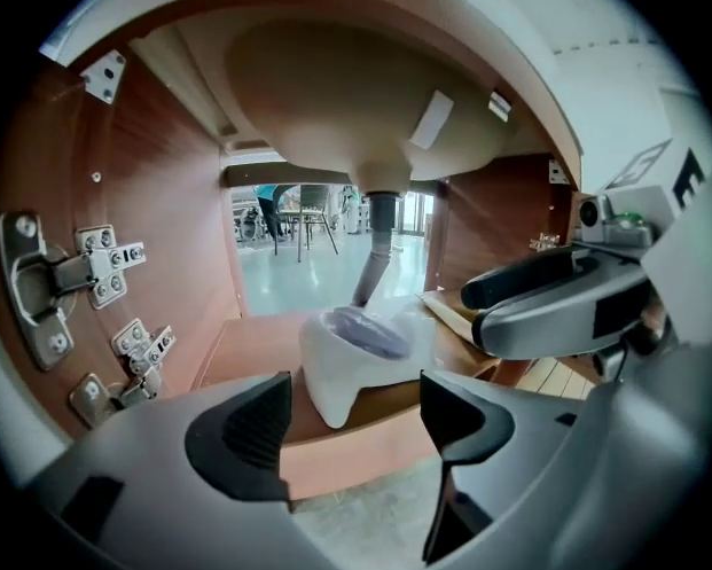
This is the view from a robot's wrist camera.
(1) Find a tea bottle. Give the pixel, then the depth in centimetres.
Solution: I'd need a view that shows the tea bottle, and this one doesn't.
